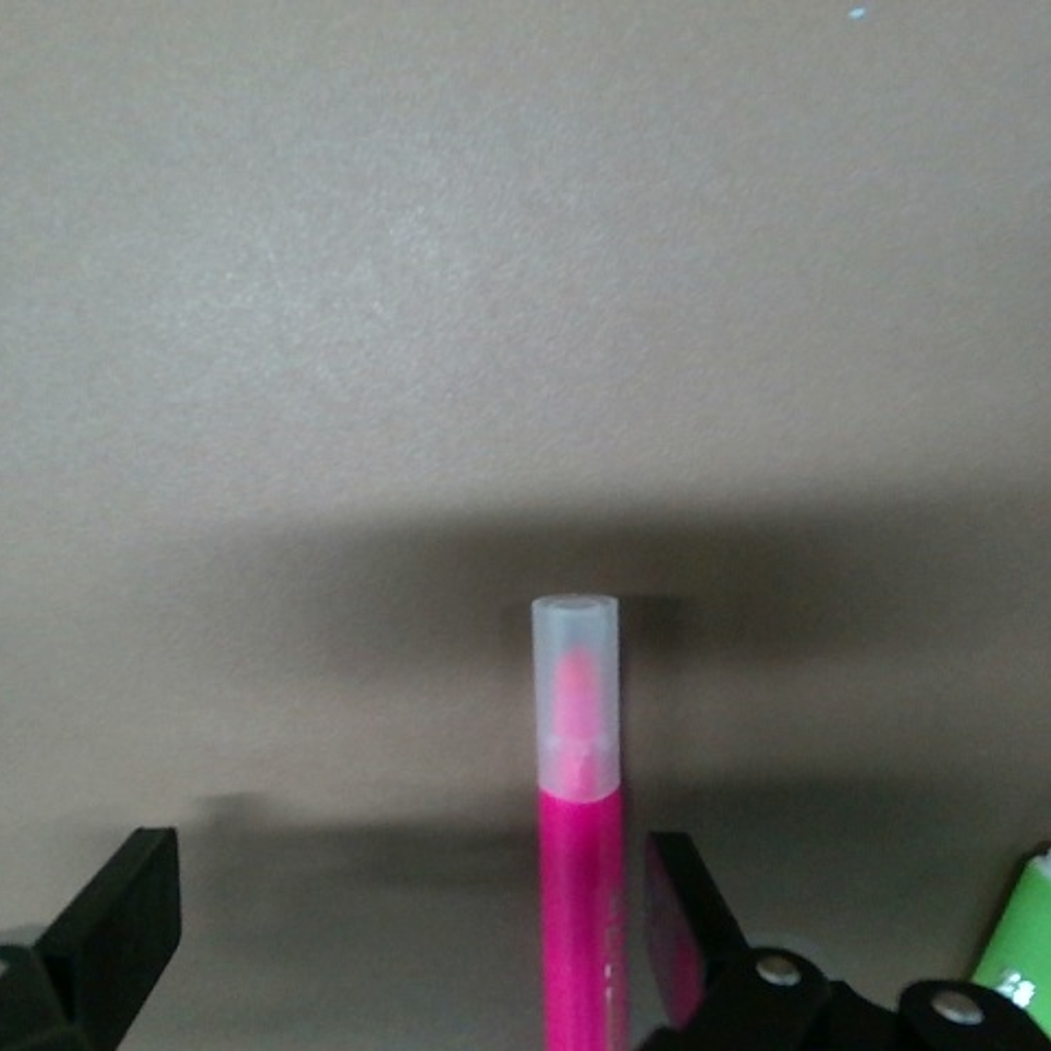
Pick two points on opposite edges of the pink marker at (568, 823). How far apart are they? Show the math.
Real size ≈ 1.6 cm
Edges: (537, 824), (624, 822)
Size in pixels = √((624 - 537)² + (824 - 822)²) = 87 px
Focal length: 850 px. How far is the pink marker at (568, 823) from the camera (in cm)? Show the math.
Depth = focal length × real size / size in pixels = 850 × 1.6 / 87 = 15.6 cm
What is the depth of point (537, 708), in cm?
15.6
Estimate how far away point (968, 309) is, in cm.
14.6
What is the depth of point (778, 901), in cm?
16.2
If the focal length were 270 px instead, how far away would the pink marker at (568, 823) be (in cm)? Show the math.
Depth = focal length × real size / size in pixels = 270 × 1.6 / 87 = 5.0 cm
